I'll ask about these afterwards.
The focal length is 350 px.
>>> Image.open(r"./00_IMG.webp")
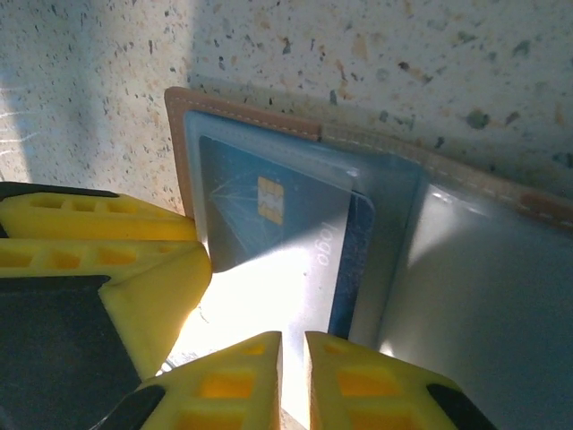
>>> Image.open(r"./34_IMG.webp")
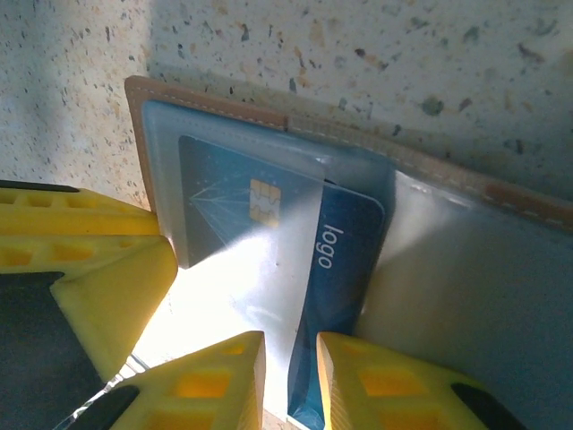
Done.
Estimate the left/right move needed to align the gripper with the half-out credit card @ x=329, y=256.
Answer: Right by 0.8 centimetres
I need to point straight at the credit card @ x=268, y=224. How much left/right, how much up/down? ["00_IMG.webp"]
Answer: Left by 0.6 centimetres, then up by 3.0 centimetres
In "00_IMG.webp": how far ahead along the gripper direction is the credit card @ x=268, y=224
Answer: 1.4 centimetres
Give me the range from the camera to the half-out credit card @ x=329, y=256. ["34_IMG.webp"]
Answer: 7.6 centimetres
